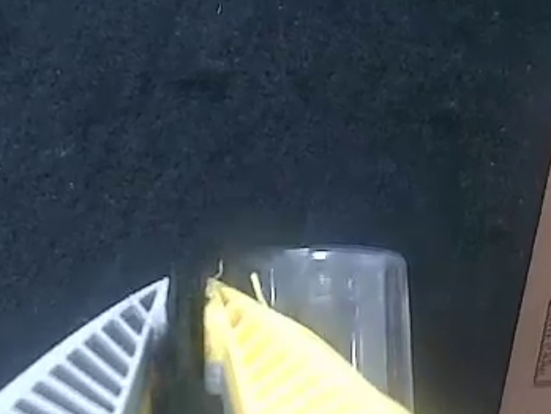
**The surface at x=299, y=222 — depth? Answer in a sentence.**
From the lens, the surface at x=299, y=222 is about 20.6cm away.

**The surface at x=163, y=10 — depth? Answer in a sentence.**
From the lens, the surface at x=163, y=10 is about 21.8cm away.

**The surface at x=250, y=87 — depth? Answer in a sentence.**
From the lens, the surface at x=250, y=87 is about 21.6cm away.

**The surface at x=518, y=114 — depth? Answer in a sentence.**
From the lens, the surface at x=518, y=114 is about 23.0cm away.

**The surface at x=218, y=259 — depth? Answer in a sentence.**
From the lens, the surface at x=218, y=259 is about 19.9cm away.

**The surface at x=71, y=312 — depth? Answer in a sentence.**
From the lens, the surface at x=71, y=312 is about 18.8cm away.

